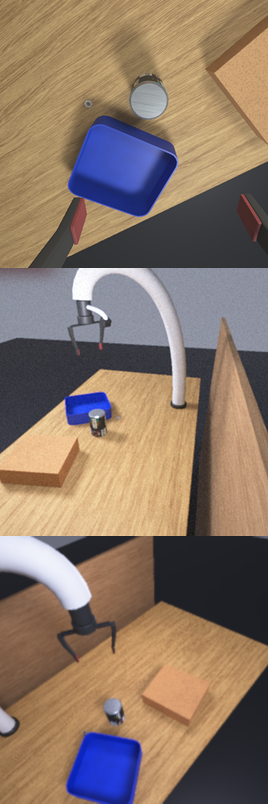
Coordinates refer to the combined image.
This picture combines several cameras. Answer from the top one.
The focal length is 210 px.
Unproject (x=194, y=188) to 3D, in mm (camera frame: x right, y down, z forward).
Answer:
(172, 158, 598)

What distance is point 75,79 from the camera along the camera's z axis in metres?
0.490

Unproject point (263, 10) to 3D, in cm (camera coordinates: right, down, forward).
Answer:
(26.2, -25.0, 41.6)

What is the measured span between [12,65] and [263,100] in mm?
546

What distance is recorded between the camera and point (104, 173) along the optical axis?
586mm

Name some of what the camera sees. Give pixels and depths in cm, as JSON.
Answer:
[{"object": "can", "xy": [148, 96], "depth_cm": 38.7}, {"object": "nut", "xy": [89, 101], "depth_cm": 50.1}, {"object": "bin", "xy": [122, 167], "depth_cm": 57.5}]

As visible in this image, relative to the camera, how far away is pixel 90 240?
2.288ft

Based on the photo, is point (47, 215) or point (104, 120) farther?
point (47, 215)

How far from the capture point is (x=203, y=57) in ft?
1.500

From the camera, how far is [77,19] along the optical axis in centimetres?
44.1

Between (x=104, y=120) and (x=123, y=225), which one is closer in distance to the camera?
(x=104, y=120)

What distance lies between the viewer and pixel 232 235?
169.2 cm

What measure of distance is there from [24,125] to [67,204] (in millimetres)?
261

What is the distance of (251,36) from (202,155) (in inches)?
11.59

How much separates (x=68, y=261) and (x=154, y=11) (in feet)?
6.883

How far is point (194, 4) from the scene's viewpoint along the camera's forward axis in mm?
419

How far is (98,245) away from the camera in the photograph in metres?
1.794
